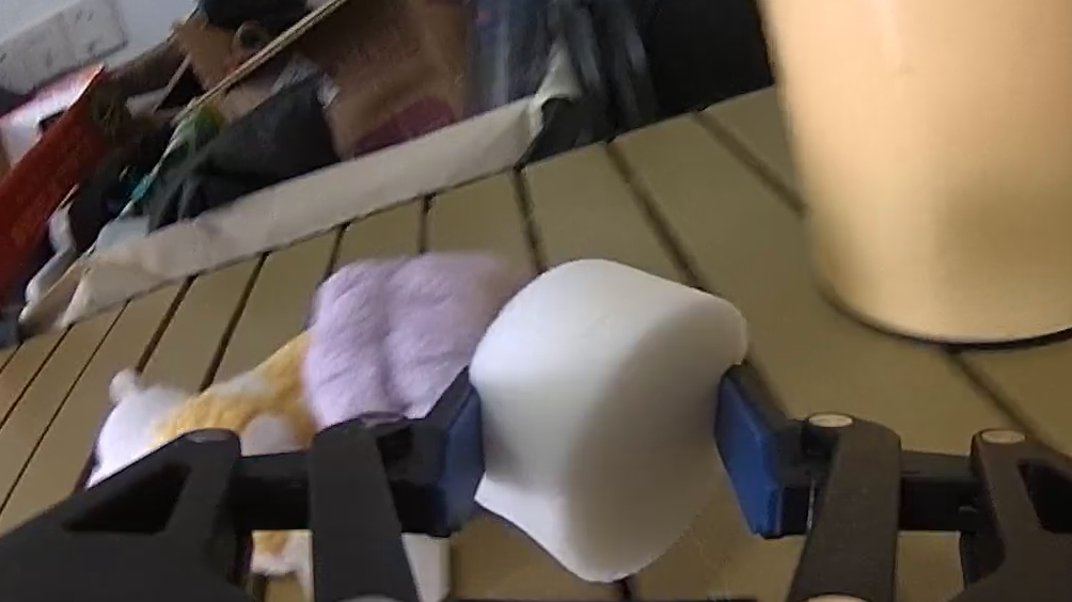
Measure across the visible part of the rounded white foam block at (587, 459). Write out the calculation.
True size ≈ 5.3 cm
Edges: (565, 566), (627, 267)
Size in pixels = √((627 − 565)² + (566 − 267)²) = 305 px
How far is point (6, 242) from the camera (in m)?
0.570
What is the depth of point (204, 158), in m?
0.523
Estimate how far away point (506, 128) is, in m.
0.547
